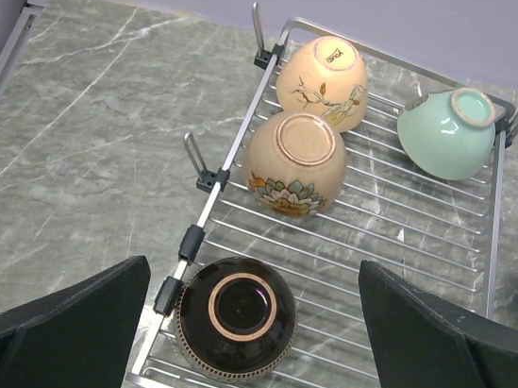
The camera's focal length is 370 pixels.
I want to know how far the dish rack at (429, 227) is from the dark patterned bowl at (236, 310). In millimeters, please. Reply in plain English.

distance from the dish rack at (429, 227) to the dark patterned bowl at (236, 310) is roughly 296mm

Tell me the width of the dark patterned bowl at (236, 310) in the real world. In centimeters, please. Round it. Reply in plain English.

A gripper closing on the dark patterned bowl at (236, 310) needs an opening of about 10cm.

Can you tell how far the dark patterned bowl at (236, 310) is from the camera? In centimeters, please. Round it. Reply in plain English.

Looking through the camera, the dark patterned bowl at (236, 310) is about 29cm away.

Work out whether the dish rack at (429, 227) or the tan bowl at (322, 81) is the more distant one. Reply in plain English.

Comparing the dish rack at (429, 227) with the tan bowl at (322, 81), the object at greater depth is the dish rack.

